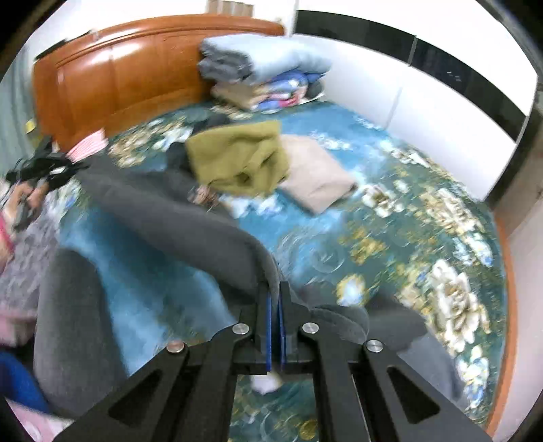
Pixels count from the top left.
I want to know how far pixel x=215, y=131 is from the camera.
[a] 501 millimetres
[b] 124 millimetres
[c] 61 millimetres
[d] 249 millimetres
a

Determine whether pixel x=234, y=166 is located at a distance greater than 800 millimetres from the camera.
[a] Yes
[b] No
b

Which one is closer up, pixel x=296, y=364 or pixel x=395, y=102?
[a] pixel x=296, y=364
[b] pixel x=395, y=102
a

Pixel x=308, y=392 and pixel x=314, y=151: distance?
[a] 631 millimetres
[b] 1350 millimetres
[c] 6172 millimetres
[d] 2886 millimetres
a

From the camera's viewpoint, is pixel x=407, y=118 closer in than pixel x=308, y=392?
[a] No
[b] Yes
a

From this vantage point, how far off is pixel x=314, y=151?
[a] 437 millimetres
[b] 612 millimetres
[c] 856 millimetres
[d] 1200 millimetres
b

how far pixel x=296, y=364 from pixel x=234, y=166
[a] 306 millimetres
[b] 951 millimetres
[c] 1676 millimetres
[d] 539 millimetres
d

